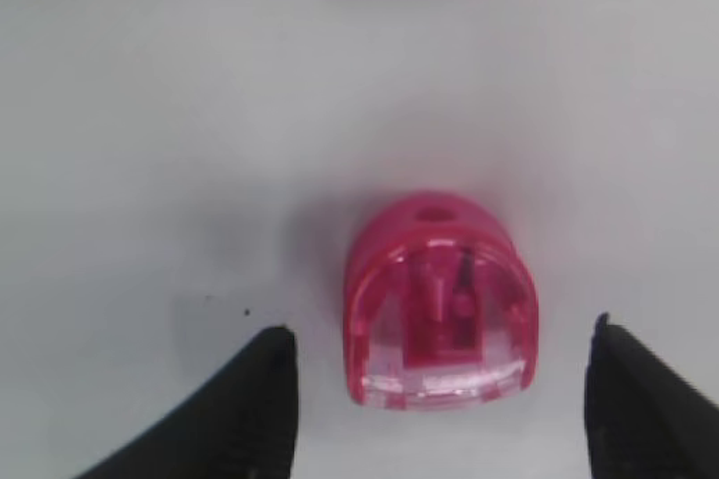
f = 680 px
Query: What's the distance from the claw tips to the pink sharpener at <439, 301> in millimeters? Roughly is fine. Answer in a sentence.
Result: The pink sharpener at <439, 301> is located 13 millimeters from the end effector's fingertips.
